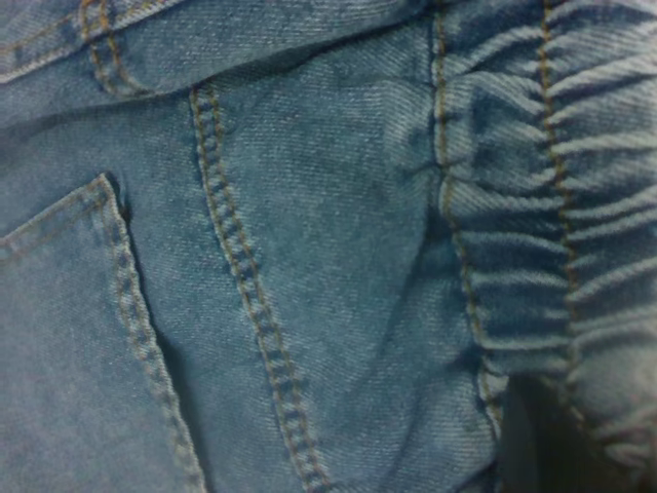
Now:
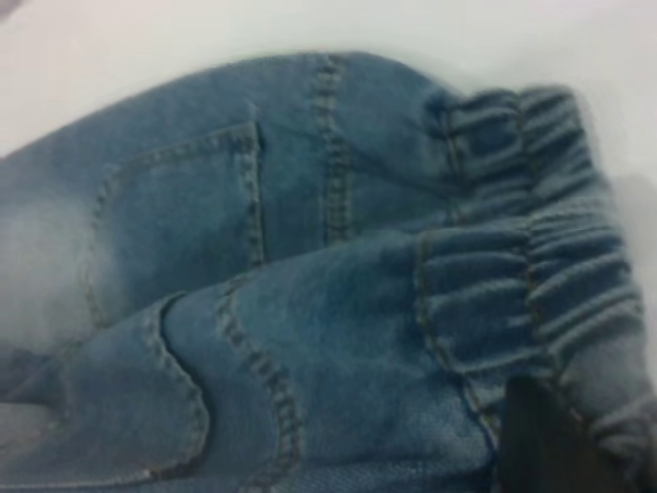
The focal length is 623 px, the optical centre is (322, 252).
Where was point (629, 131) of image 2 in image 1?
out of view
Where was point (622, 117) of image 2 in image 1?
out of view
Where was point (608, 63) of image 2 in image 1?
out of view
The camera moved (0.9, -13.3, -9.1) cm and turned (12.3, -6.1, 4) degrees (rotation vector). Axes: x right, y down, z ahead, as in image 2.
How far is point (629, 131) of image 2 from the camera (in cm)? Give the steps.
In image 1: out of view, so can't triangulate
Estimated depth: about 19.0 cm
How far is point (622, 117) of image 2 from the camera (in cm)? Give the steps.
In image 1: out of view, so can't triangulate
Estimated depth: about 19.1 cm
